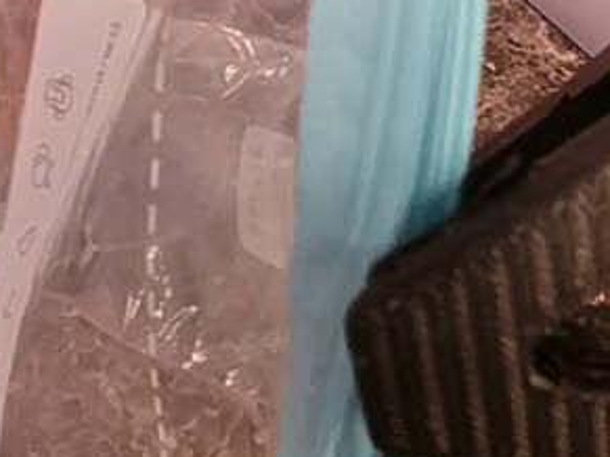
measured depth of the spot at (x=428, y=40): 0.063 m.
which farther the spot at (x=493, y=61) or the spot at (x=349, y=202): The spot at (x=493, y=61).
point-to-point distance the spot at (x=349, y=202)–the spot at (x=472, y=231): 0.013 m.
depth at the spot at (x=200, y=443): 0.274 m.
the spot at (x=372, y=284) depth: 0.064 m.
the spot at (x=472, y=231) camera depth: 0.061 m.
